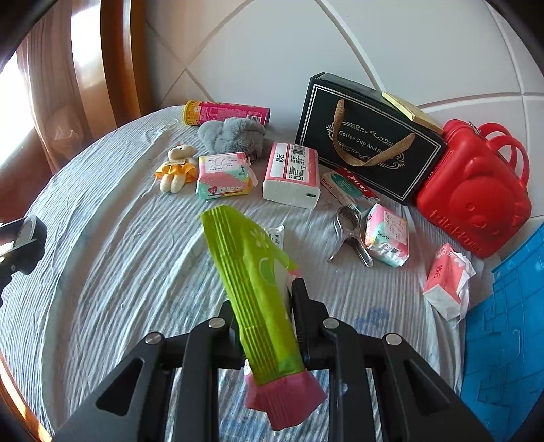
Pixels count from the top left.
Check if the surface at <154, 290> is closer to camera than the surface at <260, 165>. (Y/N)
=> Y.
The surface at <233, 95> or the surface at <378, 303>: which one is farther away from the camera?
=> The surface at <233, 95>.
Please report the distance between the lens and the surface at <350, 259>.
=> 30.6 centimeters.
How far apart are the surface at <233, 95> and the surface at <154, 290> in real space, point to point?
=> 53.2 centimeters.
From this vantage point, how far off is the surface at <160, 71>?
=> 48.2 centimeters.
